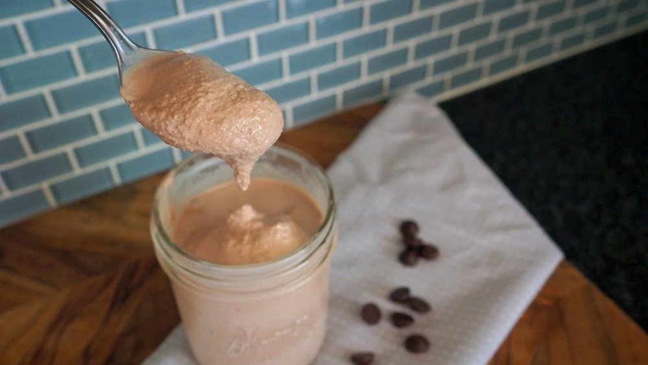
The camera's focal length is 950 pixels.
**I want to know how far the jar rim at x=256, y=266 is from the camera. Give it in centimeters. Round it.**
~40 cm.

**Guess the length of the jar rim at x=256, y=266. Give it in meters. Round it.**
~0.08 m.

